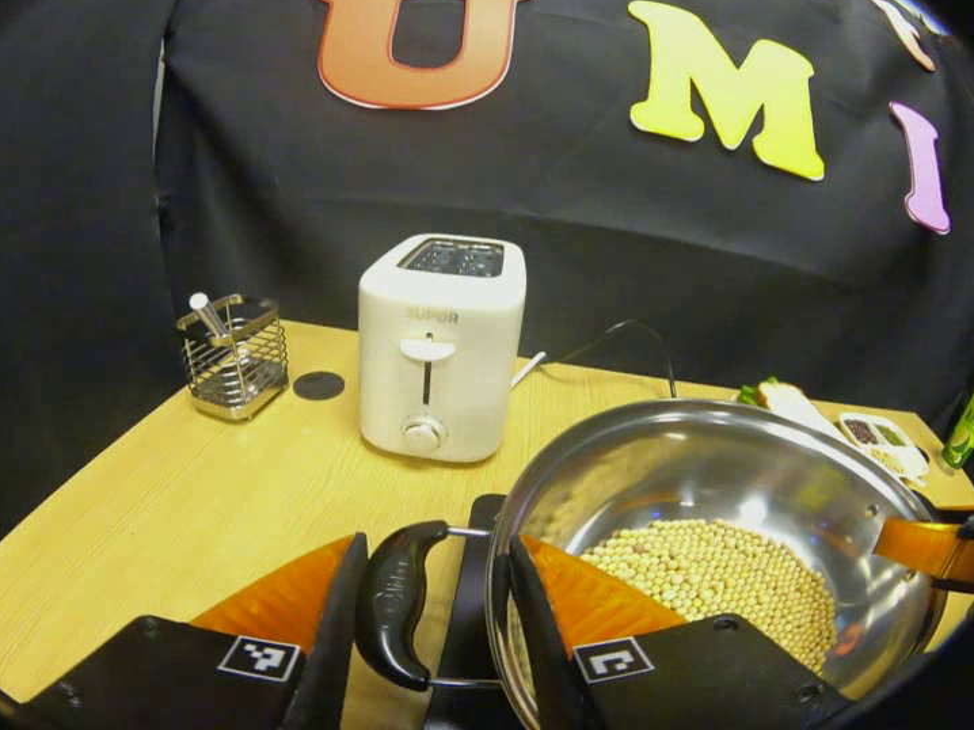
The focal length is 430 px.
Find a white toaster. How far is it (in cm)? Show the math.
Position in the image: (444, 286)
Endpoints: (360, 338), (515, 355)
Apparent span = √((515 - 360)² + (355 - 338)²) = 156 px
True span ≈ 10.6 cm
Depth = focal length × true span / apparent span = 430 × 10.6 / 156 = 29.2 cm
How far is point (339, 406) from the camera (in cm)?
39.0
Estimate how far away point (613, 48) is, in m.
0.427
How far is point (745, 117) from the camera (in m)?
0.445
